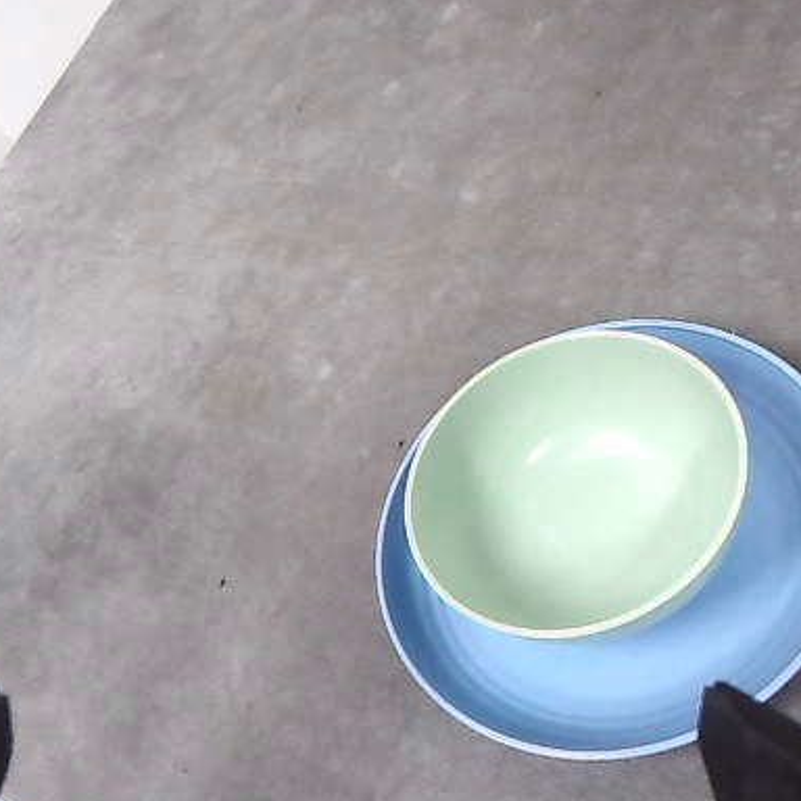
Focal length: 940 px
how far forward must the claw go to be level with the pale green bowl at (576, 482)
(Unit: centimeters) 29.3
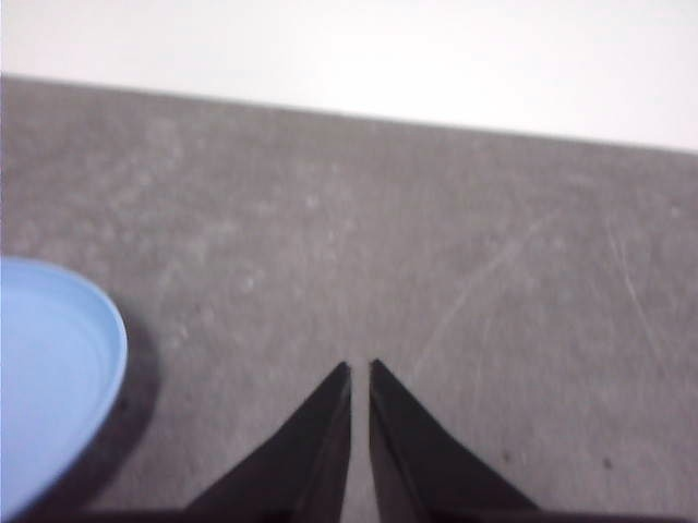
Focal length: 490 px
how far forward must the claw go to be level with the blue plate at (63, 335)
(Unit: centimeters) 13.7
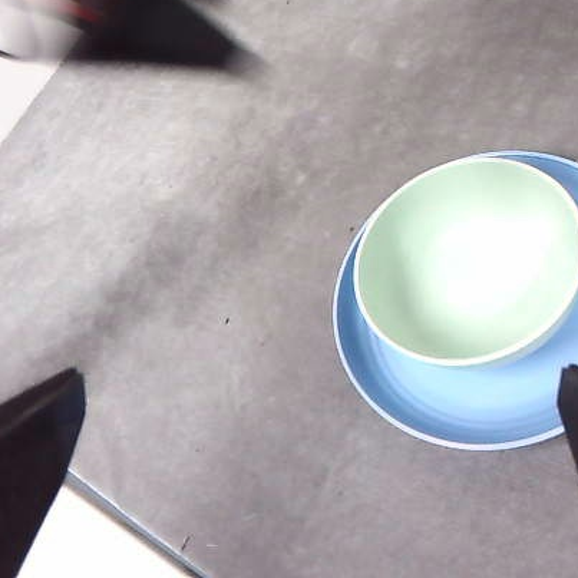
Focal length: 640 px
how far forward must the claw go to be level with the blue plate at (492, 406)
(Unit: centimeters) 20.8
